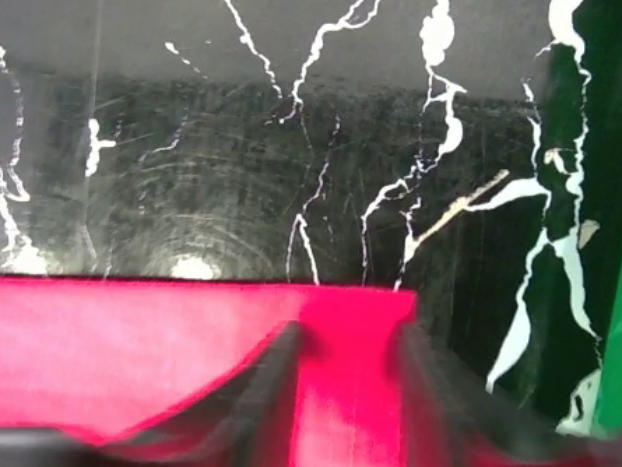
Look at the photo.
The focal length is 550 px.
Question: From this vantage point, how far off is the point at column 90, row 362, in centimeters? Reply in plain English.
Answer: Seen from the camera, the point at column 90, row 362 lies at a depth of 16.4 centimeters.

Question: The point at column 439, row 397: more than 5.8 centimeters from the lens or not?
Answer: yes

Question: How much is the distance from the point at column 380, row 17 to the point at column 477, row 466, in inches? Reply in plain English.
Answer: A straight line from the point at column 380, row 17 to the point at column 477, row 466 would be 4.8 inches long.

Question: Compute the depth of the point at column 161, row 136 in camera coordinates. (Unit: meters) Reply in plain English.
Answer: Relative to the camera, the point at column 161, row 136 sits at a depth of 0.161 meters.

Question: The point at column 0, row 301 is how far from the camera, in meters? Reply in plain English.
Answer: The distance between the lens and the point at column 0, row 301 is 0.168 meters.

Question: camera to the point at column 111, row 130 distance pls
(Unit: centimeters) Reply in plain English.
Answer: In camera coordinates, the point at column 111, row 130 has a depth of 16.3 centimeters.

